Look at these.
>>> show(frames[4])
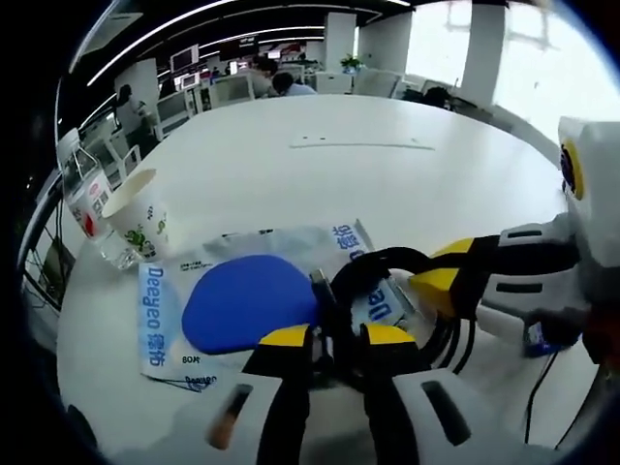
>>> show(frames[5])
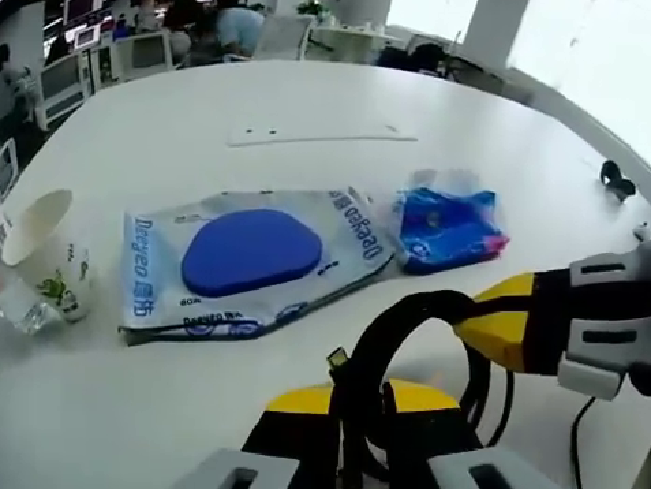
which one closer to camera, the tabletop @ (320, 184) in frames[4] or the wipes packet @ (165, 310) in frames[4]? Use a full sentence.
For the tabletop @ (320, 184) in frames[4] versus the wipes packet @ (165, 310) in frames[4], closer to the camera is the wipes packet.
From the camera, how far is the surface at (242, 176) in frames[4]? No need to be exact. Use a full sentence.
From the lens, the surface at (242, 176) in frames[4] is about 26 centimeters away.
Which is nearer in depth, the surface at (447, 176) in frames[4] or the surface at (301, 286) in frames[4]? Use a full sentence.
Between the surface at (447, 176) in frames[4] and the surface at (301, 286) in frames[4], the one more in the foreground is the surface at (301, 286) in frames[4].
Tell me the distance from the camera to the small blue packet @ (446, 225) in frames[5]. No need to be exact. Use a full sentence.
The small blue packet @ (446, 225) in frames[5] is at a depth of 27 centimeters.
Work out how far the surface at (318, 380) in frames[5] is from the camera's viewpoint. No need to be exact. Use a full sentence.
The camera sees the surface at (318, 380) in frames[5] at a depth of 17 centimeters.
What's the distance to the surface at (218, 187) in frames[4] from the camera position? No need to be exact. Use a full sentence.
The distance between the camera and the surface at (218, 187) in frames[4] comes out to 25 centimeters.
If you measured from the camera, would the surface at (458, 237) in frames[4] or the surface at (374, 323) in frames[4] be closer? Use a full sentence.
Of the surface at (458, 237) in frames[4] and the surface at (374, 323) in frames[4], the lower depth value goes to the surface at (374, 323) in frames[4].
